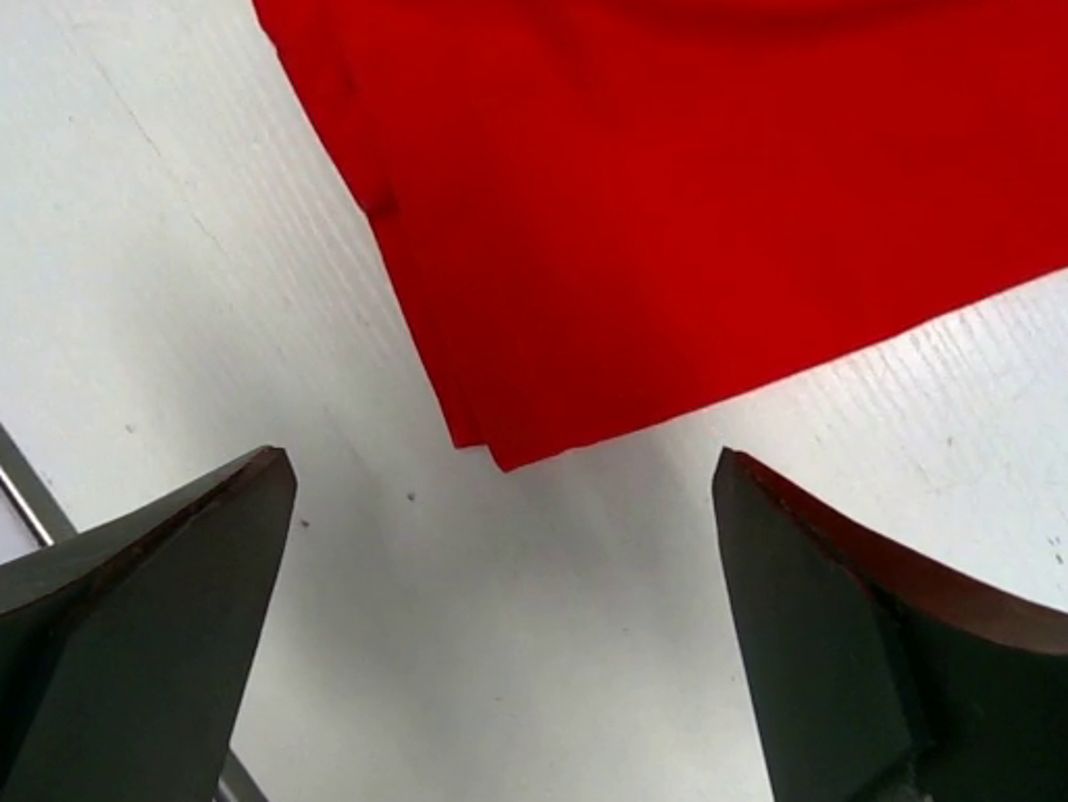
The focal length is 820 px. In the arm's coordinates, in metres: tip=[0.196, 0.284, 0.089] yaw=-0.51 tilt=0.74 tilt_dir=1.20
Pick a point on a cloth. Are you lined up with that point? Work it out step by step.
Cloth: at (675, 134)
Going straight down, the gripper lands at: (545, 397)
Error right in the image: about 0.032 m
Error up in the image: about 0.068 m
Image right, in the arm's axes = (cos(yaw), sin(yaw)) = (cos(-0.51), sin(-0.51)) = (0.873, -0.488)
Image up, in the arm's axes = (-sin(yaw), cos(yaw)) = (0.488, 0.873)
Move = error right * image right + error up * image up = 0.032 * (0.873, -0.488) + 0.068 * (0.488, 0.873) = (0.061, 0.044) m
Goal = tip + move = (0.196, 0.284) + (0.061, 0.044) = (0.257, 0.328) m
Distance to move = sqrt(0.061^2 + 0.044^2) = 0.075 m
Lined up (within 0.02 m)? 0.075 >= 0.02, so no
